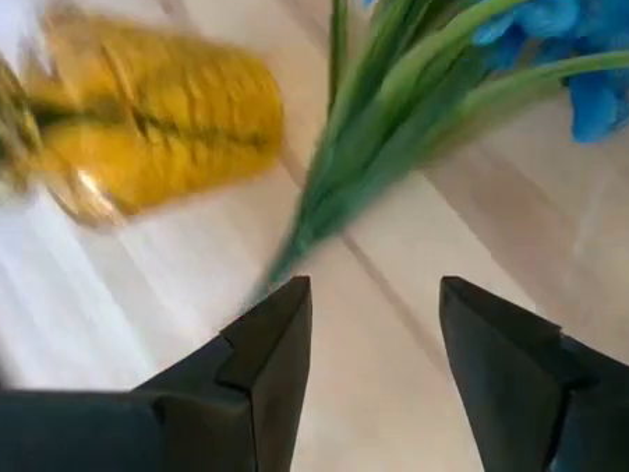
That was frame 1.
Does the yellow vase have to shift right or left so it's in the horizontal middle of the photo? Right
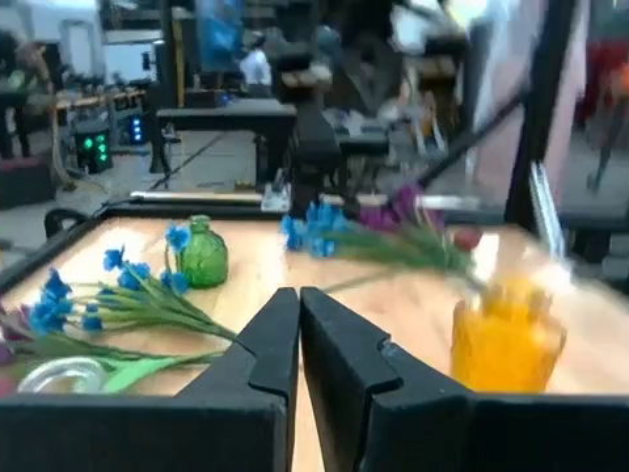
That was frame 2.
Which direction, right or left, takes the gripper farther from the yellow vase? Left
